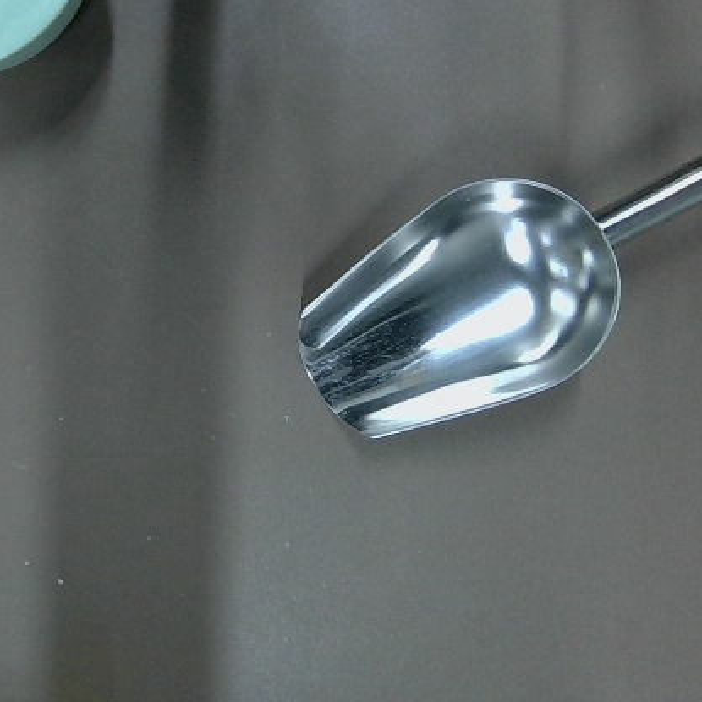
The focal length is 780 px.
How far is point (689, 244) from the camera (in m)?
0.38
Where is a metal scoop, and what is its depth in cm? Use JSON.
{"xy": [466, 307], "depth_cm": 36.2}
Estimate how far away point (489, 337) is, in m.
0.36
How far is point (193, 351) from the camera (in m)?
0.40
